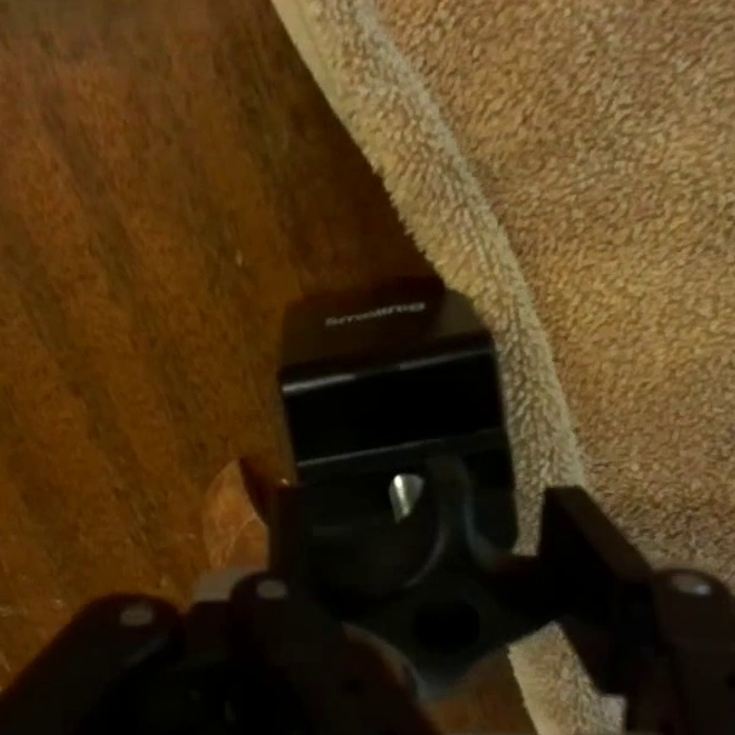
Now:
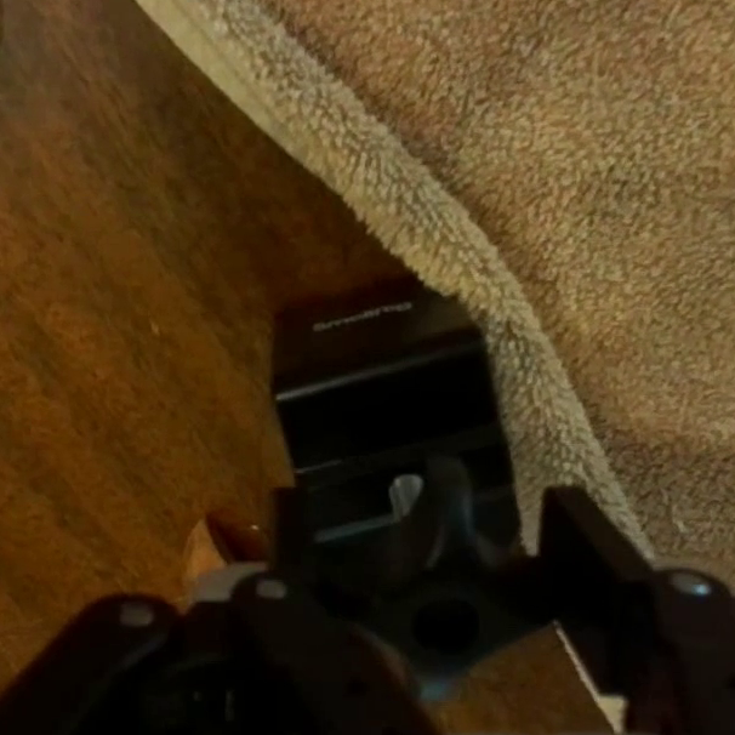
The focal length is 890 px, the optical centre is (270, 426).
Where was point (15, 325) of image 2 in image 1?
[98, 220]
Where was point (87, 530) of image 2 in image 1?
[117, 446]
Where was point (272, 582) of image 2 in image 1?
on the gripper
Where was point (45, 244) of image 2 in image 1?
[151, 144]
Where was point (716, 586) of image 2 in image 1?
on the gripper
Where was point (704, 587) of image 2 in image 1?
on the gripper
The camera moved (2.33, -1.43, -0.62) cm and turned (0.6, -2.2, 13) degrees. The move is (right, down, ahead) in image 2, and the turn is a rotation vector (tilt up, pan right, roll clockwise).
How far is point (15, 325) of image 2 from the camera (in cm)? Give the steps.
Match in image 1: (98, 220)
Lens distortion: small
With the camera's turn undone = (98, 220) rotated by (-0.6, 2.2, -13) degrees = (93, 271)
Disparity in x = 93 − 15 = 78 px
Pixels from centre = 93 − 270 = -177 px
Depth = (focal length × move right − pixels from centre × move ahead) / disparity = (890 × 2.33 − (-177) × (-0.62)) / 78 = (2073.7 − 109.74) / 78 = 1963.96 / 78 = 25.2 cm
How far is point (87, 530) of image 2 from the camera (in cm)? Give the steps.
Match in image 1: (117, 446)
Lens distortion: small
With the camera's turn undone = (117, 446) rotated by (-0.6, 2.2, -13) degrees = (161, 485)
Disparity in x = 161 − 87 = 74 px
Pixels from centre = 161 − 270 = -109 px
Depth = (focal length × move right − pixels from centre × move ahead) / disparity = (890 × 2.33 − (-109) × (-0.62)) / 74 = (2073.7 − 67.58) / 74 = 2006.12 / 74 = 27.1 cm
